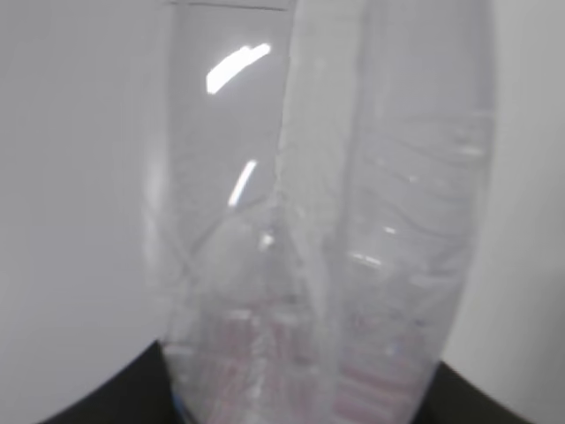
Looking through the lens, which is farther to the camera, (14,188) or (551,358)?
(14,188)

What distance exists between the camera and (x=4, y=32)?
0.866 feet

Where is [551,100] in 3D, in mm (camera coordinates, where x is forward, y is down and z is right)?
(183, -42, 111)

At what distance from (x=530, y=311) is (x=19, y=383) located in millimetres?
287

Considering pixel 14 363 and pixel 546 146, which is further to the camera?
pixel 14 363

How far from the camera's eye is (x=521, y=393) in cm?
17.9

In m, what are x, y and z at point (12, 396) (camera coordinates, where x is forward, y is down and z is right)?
(0.270, 0.122, -0.169)

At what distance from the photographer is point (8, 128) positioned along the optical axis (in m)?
0.265

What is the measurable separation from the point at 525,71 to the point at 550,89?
0.021m

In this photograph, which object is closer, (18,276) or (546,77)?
(546,77)

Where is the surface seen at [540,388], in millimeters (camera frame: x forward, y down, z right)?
(171, 74, 100)

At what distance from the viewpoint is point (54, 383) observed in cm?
26.5

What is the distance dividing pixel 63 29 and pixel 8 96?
0.174 ft

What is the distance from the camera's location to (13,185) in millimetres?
264

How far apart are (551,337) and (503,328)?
2.4 cm

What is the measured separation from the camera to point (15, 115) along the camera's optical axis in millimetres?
265

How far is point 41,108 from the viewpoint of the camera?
0.862ft

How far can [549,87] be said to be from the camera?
0.185 meters

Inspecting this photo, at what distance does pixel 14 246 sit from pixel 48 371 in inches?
3.11

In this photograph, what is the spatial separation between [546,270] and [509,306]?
26 millimetres

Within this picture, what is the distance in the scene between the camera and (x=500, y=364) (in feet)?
0.629
